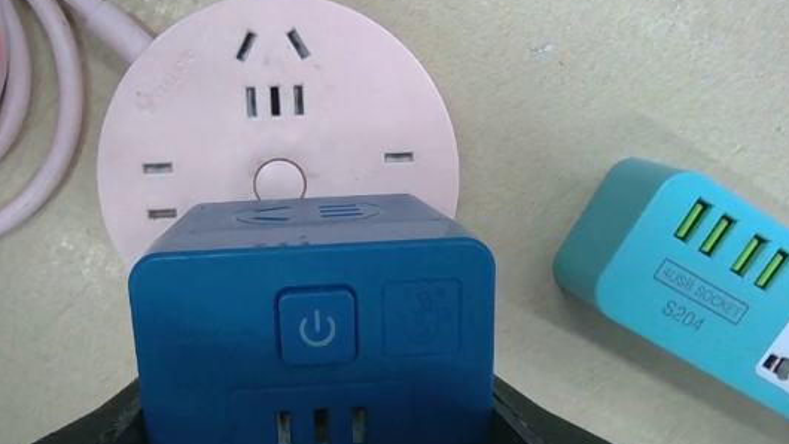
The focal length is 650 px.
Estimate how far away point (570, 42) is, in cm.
20.1
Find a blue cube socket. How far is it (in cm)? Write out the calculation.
Location: (313, 301)
Opposite edges: (142, 393), (491, 370)
Span in the image = √((491 - 142)² + (393 - 370)²) = 350 px
True span ≈ 5.7 cm
Distance = focal length · true span / span in the image = 650 · 5.7 / 350 = 10.6 cm
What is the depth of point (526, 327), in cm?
22.5
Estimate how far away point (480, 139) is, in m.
0.207
